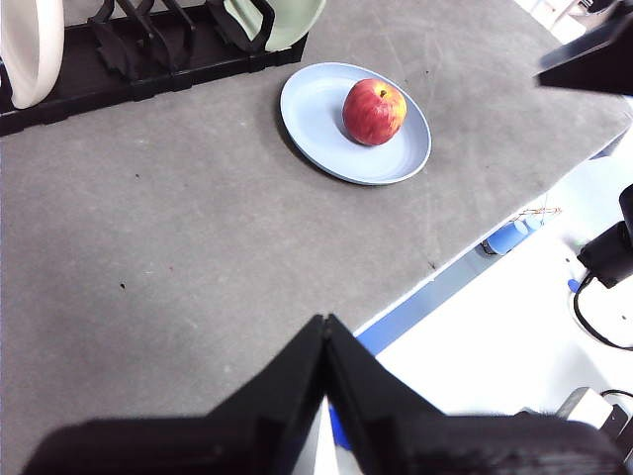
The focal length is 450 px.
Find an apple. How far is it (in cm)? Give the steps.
Pixel: (374, 108)
Edges: (357, 141), (389, 84)
Size in the image = √((389 - 357)² + (141 - 84)²) = 65 px
True size ≈ 7.5 cm
Depth = focal length × true size / size in the image = 450 × 7.5 / 65 = 51.9 cm
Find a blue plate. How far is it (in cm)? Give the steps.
Pixel: (315, 91)
Edges: (283, 88), (426, 160)
Size in the image = √((426 - 283)² + (160 - 88)²) = 160 px
True size ≈ 19.7 cm
Depth = focal length × true size / size in the image = 450 × 19.7 / 160 = 55.4 cm
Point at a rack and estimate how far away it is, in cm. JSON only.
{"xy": [145, 53], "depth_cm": 51.1}
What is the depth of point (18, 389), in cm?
33.4
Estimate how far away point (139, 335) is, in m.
0.378
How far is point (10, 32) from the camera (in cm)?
42.9
